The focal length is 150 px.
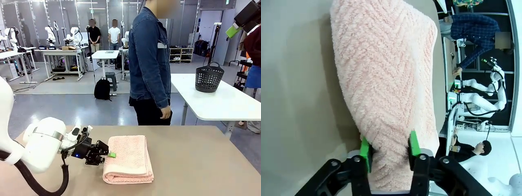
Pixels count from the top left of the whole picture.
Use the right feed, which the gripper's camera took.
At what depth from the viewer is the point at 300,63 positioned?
10.7 cm

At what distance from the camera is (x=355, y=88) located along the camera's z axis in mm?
114

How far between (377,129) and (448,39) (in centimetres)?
182.7

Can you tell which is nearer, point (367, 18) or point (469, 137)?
point (367, 18)

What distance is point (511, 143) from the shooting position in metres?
2.814

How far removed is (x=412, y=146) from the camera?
0.119 m

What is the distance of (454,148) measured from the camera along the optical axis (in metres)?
2.033

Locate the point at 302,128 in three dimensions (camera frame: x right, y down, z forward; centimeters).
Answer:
(-7.7, 2.5, 11.1)

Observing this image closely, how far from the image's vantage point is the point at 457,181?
0.080m

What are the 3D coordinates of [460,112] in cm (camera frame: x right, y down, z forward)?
(131.2, 22.1, 256.8)

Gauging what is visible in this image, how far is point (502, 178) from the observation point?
2031 millimetres

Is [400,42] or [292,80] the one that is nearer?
[292,80]

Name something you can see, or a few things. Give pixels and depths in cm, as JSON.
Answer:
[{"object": "towel", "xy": [388, 81], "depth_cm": 12.0}]

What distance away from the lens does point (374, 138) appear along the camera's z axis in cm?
12.0

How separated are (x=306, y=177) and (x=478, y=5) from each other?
4746 mm

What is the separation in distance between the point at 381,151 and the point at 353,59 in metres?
0.080

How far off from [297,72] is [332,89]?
4.3 cm
